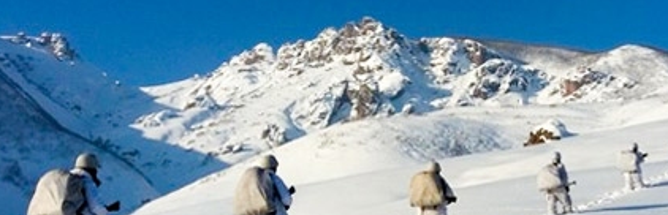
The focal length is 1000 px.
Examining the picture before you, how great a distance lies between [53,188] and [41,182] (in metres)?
0.25

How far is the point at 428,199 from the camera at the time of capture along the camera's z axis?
55.8 ft

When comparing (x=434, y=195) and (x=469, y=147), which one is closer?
(x=434, y=195)

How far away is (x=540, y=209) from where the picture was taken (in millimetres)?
23694

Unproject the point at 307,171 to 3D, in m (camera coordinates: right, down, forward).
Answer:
(-1.82, 4.47, 70.04)

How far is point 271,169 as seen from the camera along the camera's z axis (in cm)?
1270

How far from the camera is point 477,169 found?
140ft

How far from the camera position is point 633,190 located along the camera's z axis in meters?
24.4

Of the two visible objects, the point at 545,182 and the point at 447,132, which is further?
the point at 447,132

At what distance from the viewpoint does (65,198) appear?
33.8 ft

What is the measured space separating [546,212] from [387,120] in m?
57.0

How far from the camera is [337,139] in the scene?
75318 millimetres

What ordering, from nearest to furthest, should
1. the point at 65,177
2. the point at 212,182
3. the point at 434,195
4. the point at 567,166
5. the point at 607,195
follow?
the point at 65,177, the point at 434,195, the point at 607,195, the point at 567,166, the point at 212,182

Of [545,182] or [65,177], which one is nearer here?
[65,177]

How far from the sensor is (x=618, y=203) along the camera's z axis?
806 inches

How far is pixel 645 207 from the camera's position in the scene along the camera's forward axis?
18304 mm

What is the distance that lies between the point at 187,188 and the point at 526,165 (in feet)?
101

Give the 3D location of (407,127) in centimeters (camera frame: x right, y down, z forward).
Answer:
(563, 151, 7666)

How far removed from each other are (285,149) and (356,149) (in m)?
10.4

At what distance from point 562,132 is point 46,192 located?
53.7 m

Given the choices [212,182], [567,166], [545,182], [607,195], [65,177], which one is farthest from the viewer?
[212,182]

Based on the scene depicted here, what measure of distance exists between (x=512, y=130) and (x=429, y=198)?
63.9 metres

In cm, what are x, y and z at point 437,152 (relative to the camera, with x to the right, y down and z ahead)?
(742, 323, 7162)
